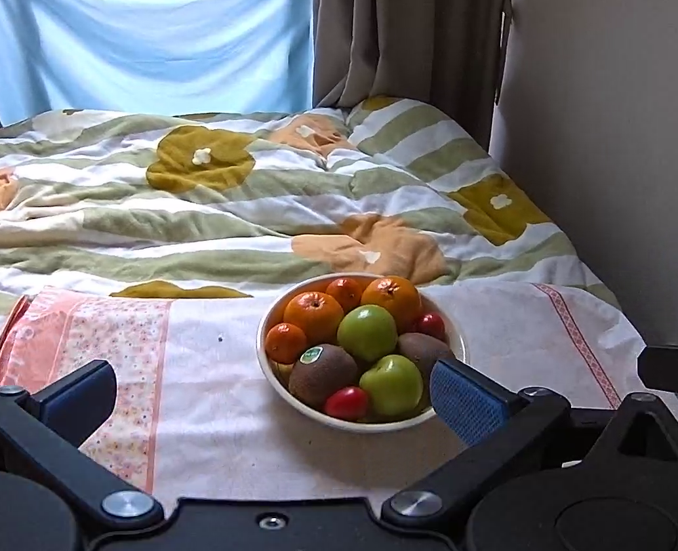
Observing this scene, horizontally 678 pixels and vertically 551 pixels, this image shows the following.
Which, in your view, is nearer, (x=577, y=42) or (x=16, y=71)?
(x=577, y=42)

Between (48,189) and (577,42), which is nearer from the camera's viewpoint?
(48,189)

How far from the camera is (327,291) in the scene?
0.51 meters

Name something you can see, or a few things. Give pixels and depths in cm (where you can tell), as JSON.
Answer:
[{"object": "flowered green-striped duvet", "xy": [162, 204], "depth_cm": 96.4}, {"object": "wall", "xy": [674, 60]}, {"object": "cream bowl", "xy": [280, 388], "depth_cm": 40.0}]

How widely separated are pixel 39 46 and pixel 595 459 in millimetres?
1788

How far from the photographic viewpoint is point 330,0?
1.24 metres

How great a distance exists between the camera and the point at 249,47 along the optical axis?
148.3 cm

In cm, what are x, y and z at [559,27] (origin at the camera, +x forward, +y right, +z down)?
(113.5, 63.7, -66.9)

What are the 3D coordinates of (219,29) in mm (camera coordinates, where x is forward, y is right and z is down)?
(1426, -374, -805)

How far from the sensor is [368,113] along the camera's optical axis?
4.433ft

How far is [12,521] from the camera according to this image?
1.92 inches

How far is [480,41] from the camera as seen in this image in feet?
4.60

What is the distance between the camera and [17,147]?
44.68 inches

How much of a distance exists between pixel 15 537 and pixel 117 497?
0.02 meters

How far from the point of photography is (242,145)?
1.09 metres

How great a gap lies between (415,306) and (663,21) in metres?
0.90

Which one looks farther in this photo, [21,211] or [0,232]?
[21,211]

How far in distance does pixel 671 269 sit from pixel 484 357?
69.9 centimetres
